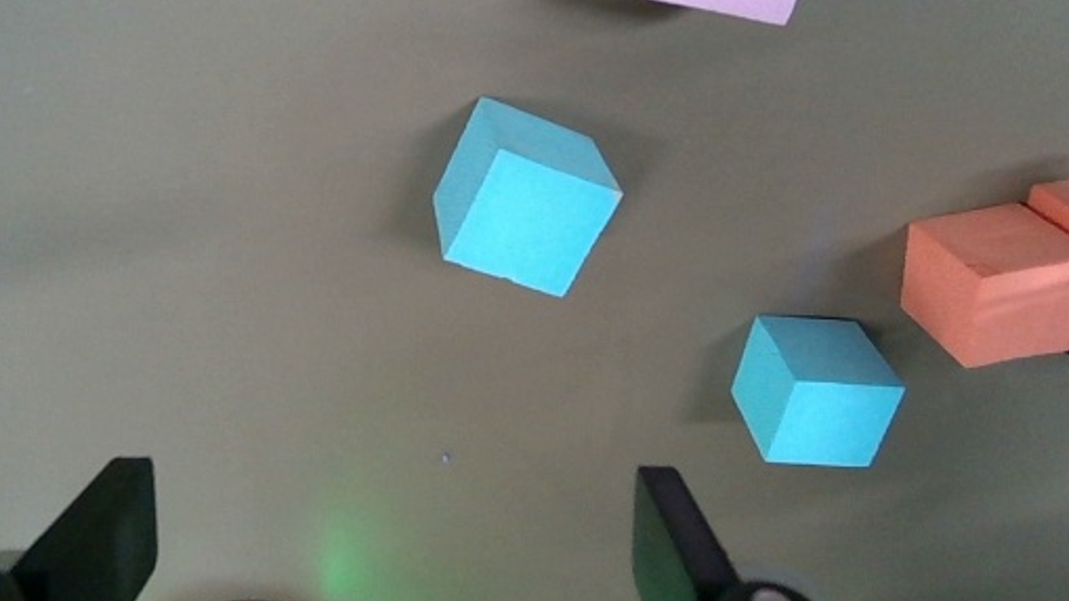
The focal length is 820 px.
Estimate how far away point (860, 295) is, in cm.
47.2
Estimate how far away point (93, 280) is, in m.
0.42
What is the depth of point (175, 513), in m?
0.50
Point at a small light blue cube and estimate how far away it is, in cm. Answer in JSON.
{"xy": [528, 194], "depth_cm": 35.0}
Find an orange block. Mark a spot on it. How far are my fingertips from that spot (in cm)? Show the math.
Where the fingertips would meet: at (396, 506), depth ≈ 16.4 cm
Orange block: at (998, 284), depth ≈ 40.2 cm
Ahead = object depth - fingertip depth = 40.2 - 16.4 = 23.8 cm
Right of the fingertips ≈ 28.5 cm
Down from the fingertips ≈ -1.9 cm
Straight-line distance = √(ahead² + right² + down²) = √(23.8² + 28.5² + (-1.9)²) = 37.2 cm
